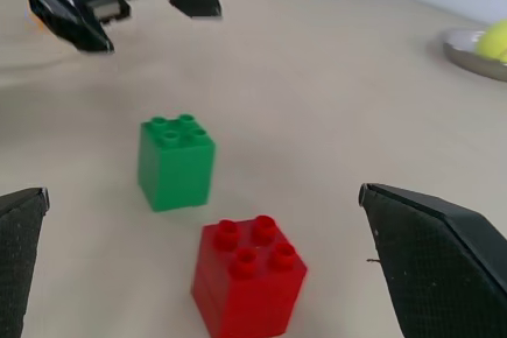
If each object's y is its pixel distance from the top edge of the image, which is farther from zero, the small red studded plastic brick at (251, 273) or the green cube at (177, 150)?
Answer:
The small red studded plastic brick
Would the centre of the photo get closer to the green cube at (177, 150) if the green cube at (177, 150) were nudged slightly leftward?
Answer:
No
